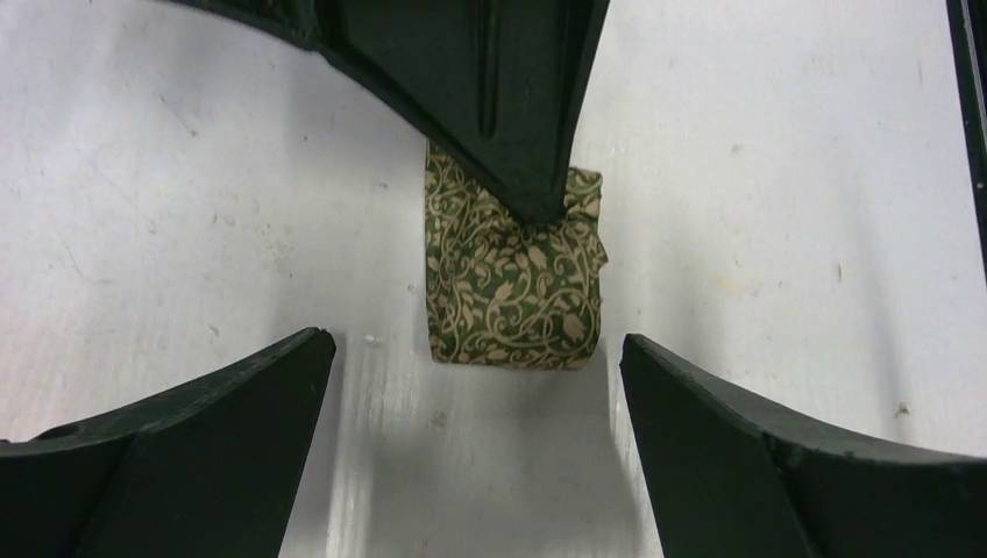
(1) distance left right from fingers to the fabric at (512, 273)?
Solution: Right: 1.1 centimeters.
